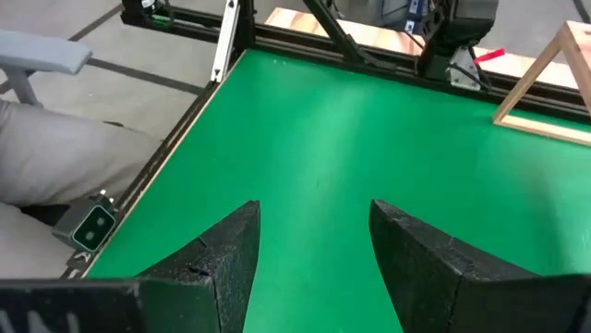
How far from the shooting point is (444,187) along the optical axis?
42.1 centimetres

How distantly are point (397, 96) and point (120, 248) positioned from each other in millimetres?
482

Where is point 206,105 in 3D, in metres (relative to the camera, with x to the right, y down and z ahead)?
(-0.144, -0.100, 0.499)

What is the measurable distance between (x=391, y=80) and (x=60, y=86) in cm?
195.4

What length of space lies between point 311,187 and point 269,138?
0.107m

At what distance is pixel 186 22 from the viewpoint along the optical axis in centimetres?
63.3

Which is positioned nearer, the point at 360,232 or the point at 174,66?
the point at 360,232

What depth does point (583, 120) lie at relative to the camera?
0.505 meters

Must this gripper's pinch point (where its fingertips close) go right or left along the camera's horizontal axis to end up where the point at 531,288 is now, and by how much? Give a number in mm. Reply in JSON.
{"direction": "right", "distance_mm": 26}

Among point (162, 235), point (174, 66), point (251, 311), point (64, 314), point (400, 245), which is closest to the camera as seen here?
point (64, 314)

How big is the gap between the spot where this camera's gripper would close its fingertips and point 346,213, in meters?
0.290

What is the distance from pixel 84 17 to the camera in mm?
2191

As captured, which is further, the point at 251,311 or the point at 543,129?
the point at 543,129

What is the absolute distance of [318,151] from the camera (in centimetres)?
45.0

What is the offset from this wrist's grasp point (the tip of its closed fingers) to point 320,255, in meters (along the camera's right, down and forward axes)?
(0.023, 0.087, 0.245)

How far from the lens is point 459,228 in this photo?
38.3 cm

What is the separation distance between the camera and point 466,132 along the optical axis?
19.13 inches

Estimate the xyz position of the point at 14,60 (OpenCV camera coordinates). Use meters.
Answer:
(-0.584, -0.221, 0.625)

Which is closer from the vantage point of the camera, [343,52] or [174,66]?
[343,52]

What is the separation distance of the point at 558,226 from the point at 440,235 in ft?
1.458

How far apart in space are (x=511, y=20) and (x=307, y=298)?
2.844 metres

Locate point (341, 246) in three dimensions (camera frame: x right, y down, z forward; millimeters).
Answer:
(58, 97, 363)

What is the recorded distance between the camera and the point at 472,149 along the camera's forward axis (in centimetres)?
46.5

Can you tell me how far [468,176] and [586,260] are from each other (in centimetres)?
16.0

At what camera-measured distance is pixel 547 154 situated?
464 mm

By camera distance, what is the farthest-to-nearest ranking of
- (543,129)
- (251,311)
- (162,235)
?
1. (543,129)
2. (162,235)
3. (251,311)

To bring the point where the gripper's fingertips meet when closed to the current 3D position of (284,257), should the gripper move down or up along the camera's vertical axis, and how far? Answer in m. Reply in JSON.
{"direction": "down", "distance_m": 0.088}
